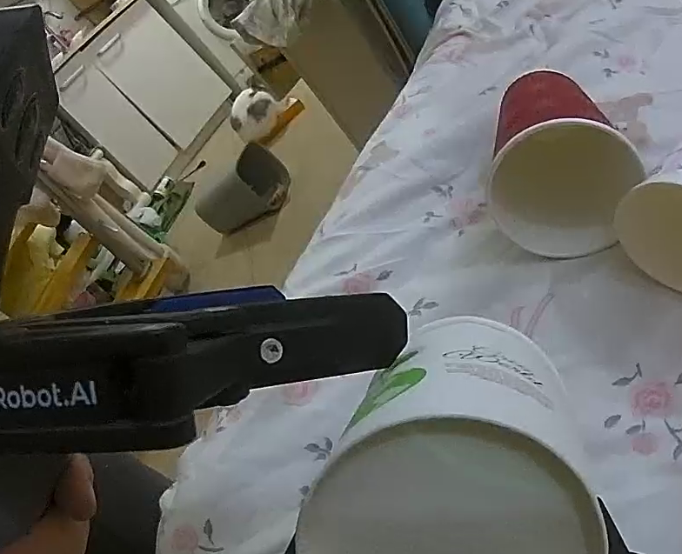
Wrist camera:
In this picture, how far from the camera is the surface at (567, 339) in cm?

25.4 cm

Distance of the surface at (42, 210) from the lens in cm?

138.4 cm

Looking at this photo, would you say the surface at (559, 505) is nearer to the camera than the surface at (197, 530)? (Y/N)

Y

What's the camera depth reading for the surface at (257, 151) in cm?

157.9 cm

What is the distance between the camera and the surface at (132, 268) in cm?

154.8 cm

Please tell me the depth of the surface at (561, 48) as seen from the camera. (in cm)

42.7 cm

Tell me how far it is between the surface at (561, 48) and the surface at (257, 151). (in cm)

124.5 cm

